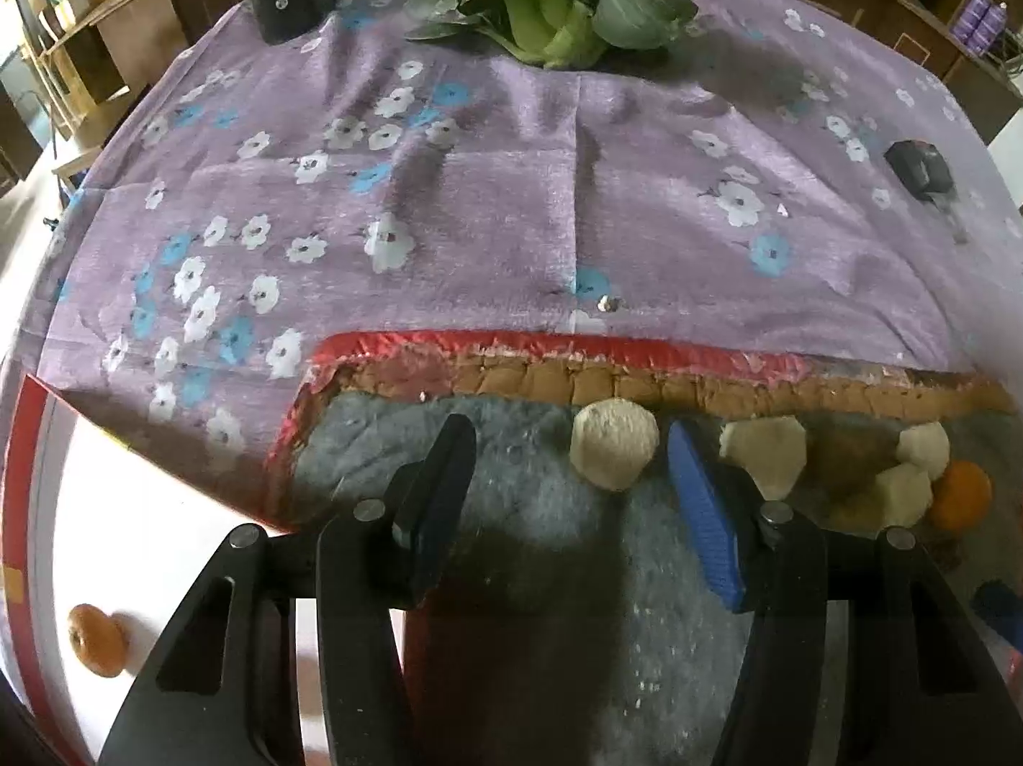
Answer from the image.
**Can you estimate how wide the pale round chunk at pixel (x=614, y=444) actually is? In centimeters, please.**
2.9

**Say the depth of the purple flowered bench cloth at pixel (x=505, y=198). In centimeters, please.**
19.2

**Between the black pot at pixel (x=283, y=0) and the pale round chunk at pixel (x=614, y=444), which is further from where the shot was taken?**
black pot

